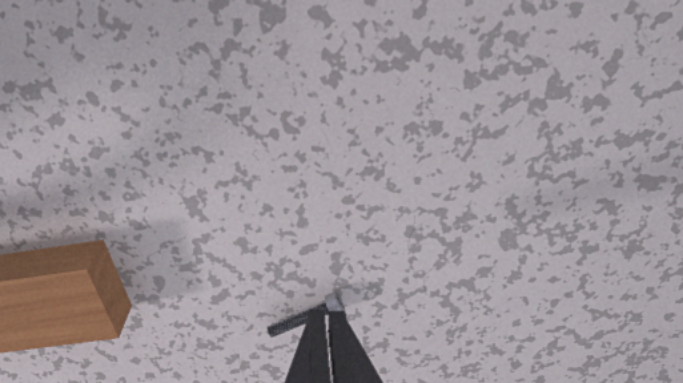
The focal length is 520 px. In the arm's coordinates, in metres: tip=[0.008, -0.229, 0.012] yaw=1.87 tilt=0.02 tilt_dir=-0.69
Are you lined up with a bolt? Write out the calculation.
Bolt: at (297, 319)
Spot straight below the gripper: (321, 251)
Error right in the picture ≈ -0.009 m
Error up in the picture ≈ -0.026 m
Picture right, in the arm's axes = (cos(yaw), sin(yaw)) = (cos(1.87), sin(1.87)) = (-0.295, 0.956)
Picture up, in the arm's axes = (-sin(yaw), cos(yaw)) = (-0.956, -0.295)
Move = error right × picture right + error up × picture up = -0.009 × (-0.295, 0.956) + (-0.026) × (-0.956, -0.295) = (0.028, -0.001) m
Goal = tip + move = (0.008, -0.229) + (0.028, -0.001) = (0.036, -0.230) m
Length of the move = √(0.028² + (-0.001)²) = 0.028 m
Lined up (within 0.02 m)? 0.028 ≥ 0.02, so no
